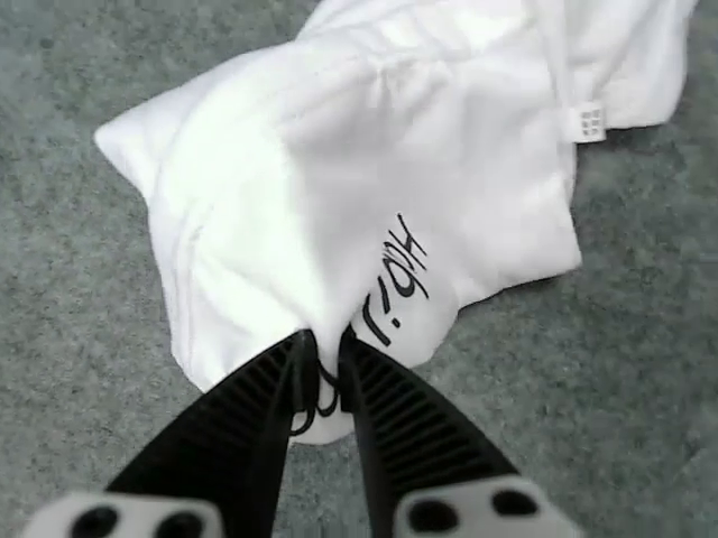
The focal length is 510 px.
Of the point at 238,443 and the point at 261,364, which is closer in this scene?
the point at 238,443

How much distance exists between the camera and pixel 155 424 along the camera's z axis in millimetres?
225

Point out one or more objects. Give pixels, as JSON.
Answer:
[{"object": "crumpled white shirt", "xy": [370, 168]}]

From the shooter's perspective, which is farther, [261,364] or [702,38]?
[702,38]

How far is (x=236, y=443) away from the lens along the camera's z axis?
0.298 feet

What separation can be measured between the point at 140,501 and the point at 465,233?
0.14 meters

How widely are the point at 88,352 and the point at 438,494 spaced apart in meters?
0.19

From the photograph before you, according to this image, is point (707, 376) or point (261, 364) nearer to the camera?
point (261, 364)

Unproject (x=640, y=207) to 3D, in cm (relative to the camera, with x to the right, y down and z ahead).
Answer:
(11.9, -2.2, 20.7)

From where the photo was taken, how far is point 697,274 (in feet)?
0.70

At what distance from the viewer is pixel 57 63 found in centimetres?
19.4

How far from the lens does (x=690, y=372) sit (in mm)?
222

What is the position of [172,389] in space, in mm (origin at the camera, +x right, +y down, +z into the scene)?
(-75, 55, 222)

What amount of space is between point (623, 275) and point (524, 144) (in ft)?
0.25

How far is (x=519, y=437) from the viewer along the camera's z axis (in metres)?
0.23

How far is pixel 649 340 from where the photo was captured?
0.718 ft

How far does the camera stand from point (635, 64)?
0.606 ft

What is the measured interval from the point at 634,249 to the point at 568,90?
7.5 centimetres
